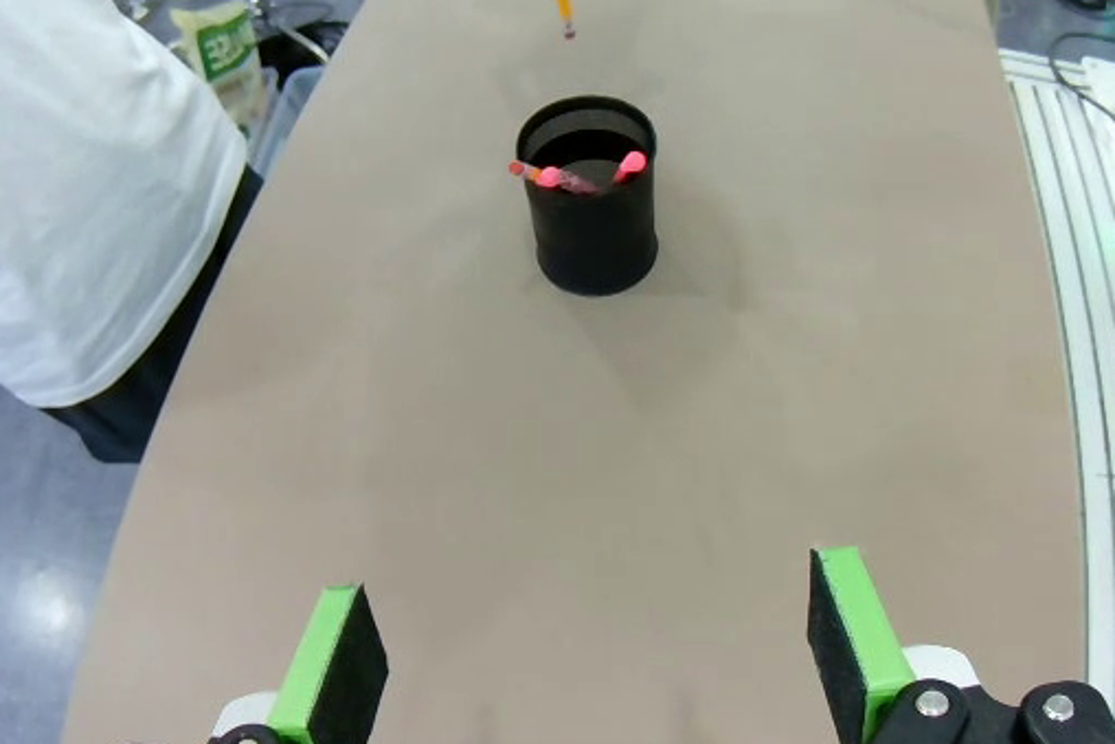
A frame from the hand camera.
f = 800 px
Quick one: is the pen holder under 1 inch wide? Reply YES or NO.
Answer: NO.
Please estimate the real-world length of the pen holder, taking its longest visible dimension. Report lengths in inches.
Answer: 5.0
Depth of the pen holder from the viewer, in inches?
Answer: 18.4
